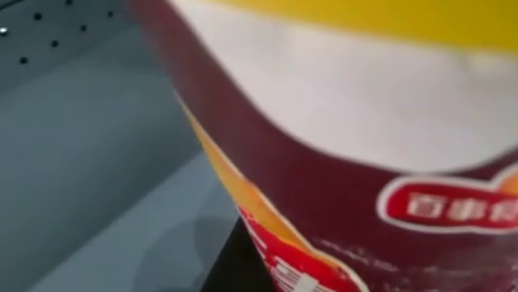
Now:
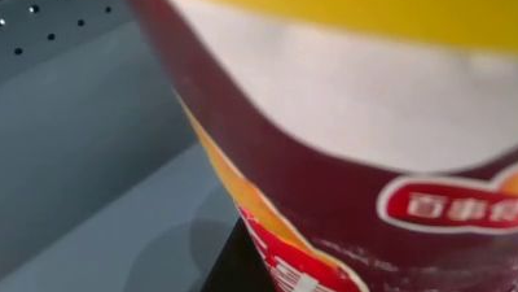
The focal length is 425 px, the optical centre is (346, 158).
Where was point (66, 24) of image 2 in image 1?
[69, 30]
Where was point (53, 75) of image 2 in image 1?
[57, 83]
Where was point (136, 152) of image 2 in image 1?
[143, 161]
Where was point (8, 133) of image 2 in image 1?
[14, 143]
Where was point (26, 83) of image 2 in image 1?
[30, 92]
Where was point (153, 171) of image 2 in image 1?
[160, 181]
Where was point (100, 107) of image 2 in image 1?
[105, 115]
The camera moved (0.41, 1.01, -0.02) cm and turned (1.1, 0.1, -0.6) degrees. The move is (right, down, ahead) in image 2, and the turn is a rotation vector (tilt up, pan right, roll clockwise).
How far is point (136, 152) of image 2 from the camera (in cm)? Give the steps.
Match in image 1: (143, 161)
Lens distortion: small
Corrected for the turn = (143, 161) rotated by (-1.1, -0.1, 0.6) degrees = (142, 167)
Shift in y = 167 - 152 = 15 px
Pixels from centre = 167 - 158 = 9 px
Depth = (focal length * move down - pixels from centre * move ahead) / shift = (425 * 1.01 - 9 * (-0.02)) / 15 = (429.25 - (-0.18)) / 15 = 429.43 / 15 = 28.6 cm
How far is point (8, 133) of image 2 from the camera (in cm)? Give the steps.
Match in image 1: (14, 143)
Lens distortion: small
Corrected for the turn = (14, 143) rotated by (-1.1, -0.1, 0.6) degrees = (13, 148)
Shift in y = 148 - 133 = 15 px
Pixels from centre = 148 - 158 = -10 px
Depth = (focal length * move down - pixels from centre * move ahead) / shift = (425 * 1.01 - (-10) * (-0.02)) / 15 = (429.25 - 0.2) / 15 = 429.05 / 15 = 28.6 cm
